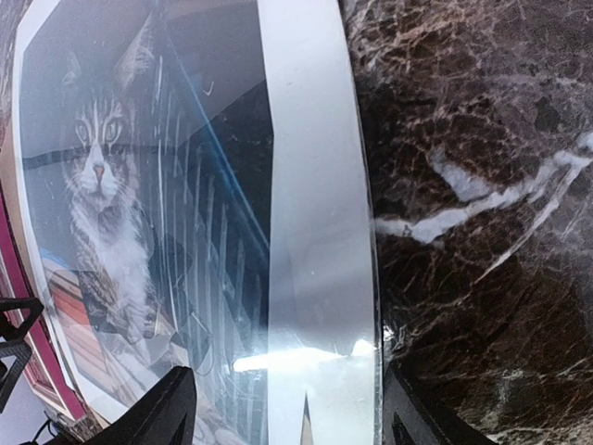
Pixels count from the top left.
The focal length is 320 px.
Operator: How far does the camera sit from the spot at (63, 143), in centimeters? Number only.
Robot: 15.9
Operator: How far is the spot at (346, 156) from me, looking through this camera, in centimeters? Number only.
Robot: 8.5
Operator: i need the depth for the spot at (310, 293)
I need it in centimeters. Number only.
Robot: 9.6
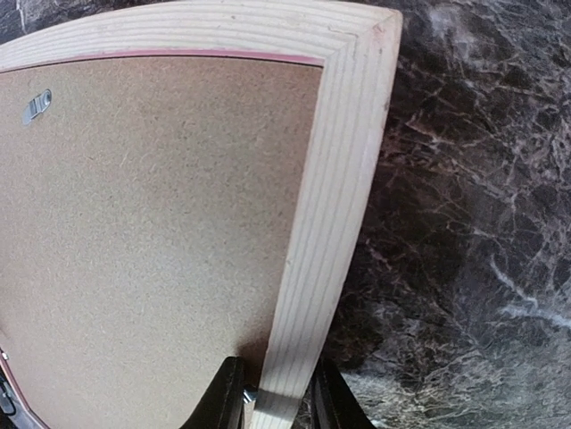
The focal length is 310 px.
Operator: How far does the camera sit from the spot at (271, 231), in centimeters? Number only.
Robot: 8.3
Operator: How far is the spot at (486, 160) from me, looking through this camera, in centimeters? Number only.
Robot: 6.7
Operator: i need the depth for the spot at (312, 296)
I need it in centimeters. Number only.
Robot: 7.8
